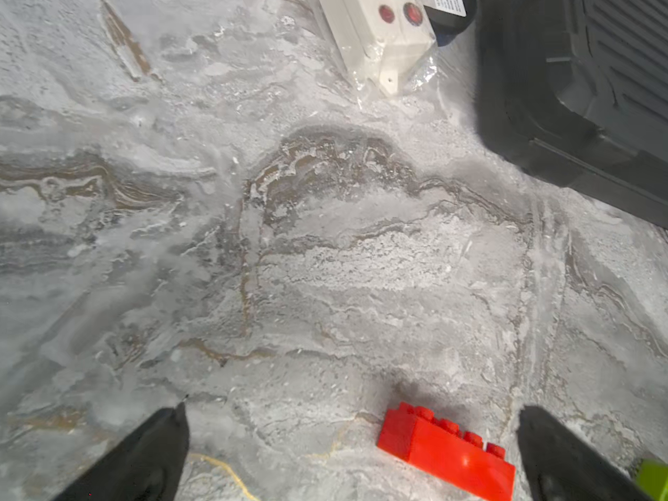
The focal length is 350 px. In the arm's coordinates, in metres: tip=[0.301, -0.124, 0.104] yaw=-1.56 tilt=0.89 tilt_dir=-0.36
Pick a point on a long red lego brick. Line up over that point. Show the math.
Long red lego brick: at (447, 451)
Going straight down, the gripper lands at: (276, 400)
Gap right in the image ≈ 0.078 m
Gap up in the image ≈ -0.022 m
Image right, in the arm's axes = (cos(yaw), sin(yaw)) = (cos(-1.56), sin(-1.56)) = (0.011, -1.000)
Image up, in the arm's axes = (-sin(yaw), cos(yaw)) = (1.000, 0.011)
Move = gap right × image right + gap up × image up = 0.078 × (0.011, -1.000) + (-0.022) × (1.000, 0.011) = (-0.021, -0.078) m
Target = tip + move = (0.301, -0.124) + (-0.021, -0.078) = (0.280, -0.202) m
Distance to move = √((-0.021)² + (-0.078)²) = 0.081 m
Lined up before moving (within 0.02 m)? 0.081 ≥ 0.02, so no
